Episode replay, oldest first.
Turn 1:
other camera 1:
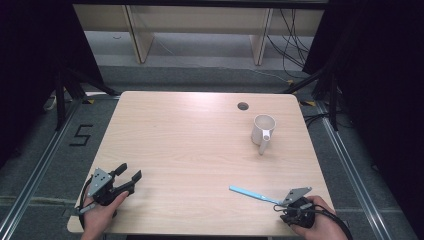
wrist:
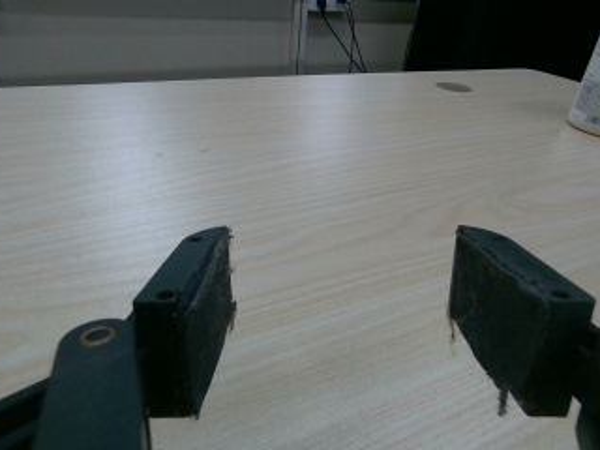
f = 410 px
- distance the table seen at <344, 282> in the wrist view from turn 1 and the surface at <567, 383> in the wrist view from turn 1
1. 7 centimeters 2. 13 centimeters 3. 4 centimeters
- 2
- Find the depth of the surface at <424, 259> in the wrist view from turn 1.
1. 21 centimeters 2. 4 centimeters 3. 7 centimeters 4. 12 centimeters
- 1
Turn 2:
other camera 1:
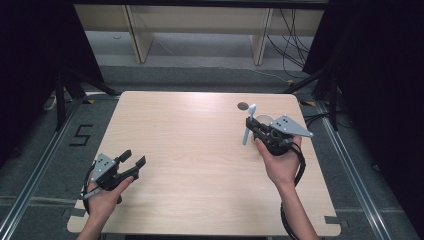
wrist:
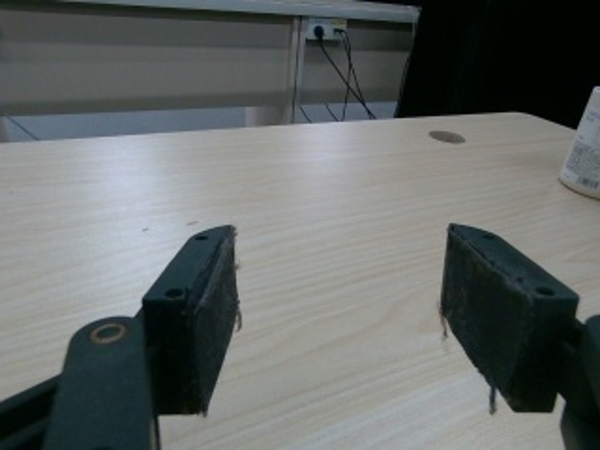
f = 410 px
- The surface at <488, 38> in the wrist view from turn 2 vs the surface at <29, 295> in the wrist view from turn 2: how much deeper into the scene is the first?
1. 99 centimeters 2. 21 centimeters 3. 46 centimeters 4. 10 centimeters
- 1
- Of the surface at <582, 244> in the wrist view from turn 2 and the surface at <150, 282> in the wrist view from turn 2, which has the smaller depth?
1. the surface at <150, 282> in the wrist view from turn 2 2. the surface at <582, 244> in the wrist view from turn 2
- 1
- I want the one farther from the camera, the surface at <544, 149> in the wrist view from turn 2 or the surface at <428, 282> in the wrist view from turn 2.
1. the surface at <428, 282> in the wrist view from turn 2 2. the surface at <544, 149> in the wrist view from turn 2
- 2
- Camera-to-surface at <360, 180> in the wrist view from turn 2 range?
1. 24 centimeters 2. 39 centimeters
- 2
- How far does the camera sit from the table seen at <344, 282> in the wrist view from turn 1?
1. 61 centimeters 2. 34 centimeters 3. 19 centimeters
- 3
